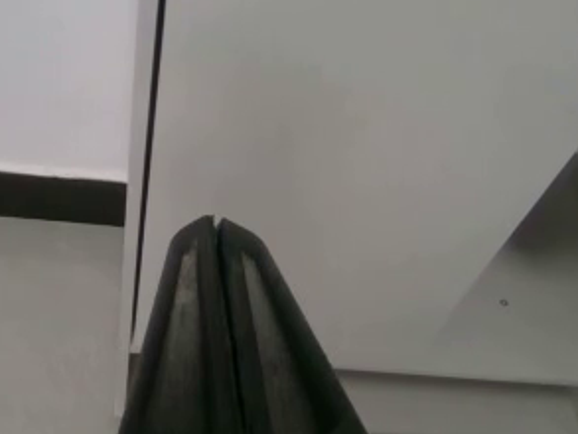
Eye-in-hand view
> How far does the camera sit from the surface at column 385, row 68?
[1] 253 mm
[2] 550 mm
[1] 253 mm
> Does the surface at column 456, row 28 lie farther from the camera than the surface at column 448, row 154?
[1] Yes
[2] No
[2] No
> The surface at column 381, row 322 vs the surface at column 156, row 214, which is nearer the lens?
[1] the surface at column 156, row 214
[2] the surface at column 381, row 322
[1] the surface at column 156, row 214
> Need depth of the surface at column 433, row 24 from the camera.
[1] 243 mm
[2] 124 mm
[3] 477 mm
[1] 243 mm
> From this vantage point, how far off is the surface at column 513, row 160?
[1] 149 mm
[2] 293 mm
[2] 293 mm
